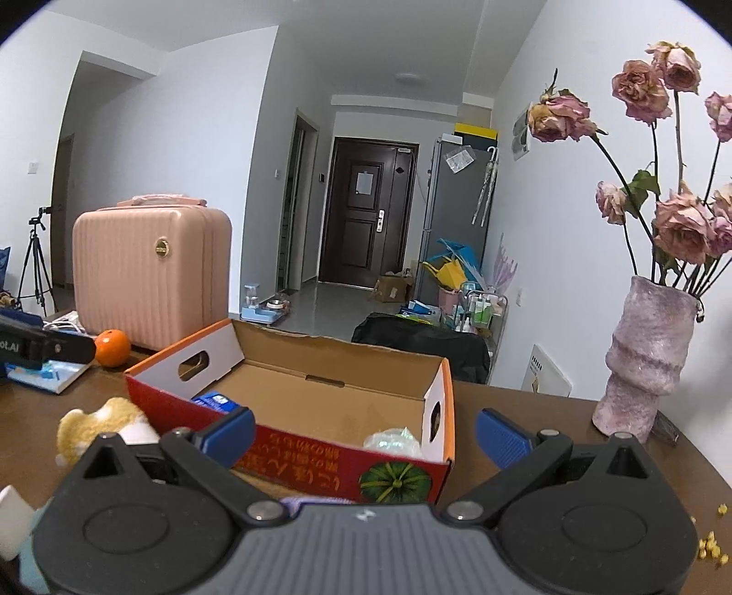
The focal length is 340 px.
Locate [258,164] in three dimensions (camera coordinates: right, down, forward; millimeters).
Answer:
(-921, -1402, 2542)

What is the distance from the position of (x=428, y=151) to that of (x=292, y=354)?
4510mm

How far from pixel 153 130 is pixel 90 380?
3266 millimetres

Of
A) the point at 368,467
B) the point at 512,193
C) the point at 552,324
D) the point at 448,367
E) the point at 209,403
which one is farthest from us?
the point at 512,193

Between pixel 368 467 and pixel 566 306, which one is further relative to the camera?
pixel 566 306

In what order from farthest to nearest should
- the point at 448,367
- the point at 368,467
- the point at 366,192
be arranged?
the point at 366,192 → the point at 448,367 → the point at 368,467

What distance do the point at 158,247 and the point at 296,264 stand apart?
3610 mm

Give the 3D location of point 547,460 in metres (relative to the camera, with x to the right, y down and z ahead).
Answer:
(0.044, 0.032, 0.071)

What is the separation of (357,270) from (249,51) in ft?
10.773

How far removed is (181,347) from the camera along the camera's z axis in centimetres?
38.2

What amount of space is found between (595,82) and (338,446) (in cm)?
144.7

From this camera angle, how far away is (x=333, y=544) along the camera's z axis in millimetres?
47

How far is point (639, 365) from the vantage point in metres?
0.358

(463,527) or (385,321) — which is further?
(385,321)

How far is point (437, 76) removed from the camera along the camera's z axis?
111.81 inches

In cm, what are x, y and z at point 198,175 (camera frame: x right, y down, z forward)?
(-145.8, -133.5, 246.7)

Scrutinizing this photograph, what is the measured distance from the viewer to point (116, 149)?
245.7cm

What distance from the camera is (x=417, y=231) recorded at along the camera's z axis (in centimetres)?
454.1

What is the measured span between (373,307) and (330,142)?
240.6cm

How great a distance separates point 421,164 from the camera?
4226 mm

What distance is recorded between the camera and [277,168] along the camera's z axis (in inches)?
115.06

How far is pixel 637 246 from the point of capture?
676mm

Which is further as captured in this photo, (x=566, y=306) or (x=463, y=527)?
(x=566, y=306)
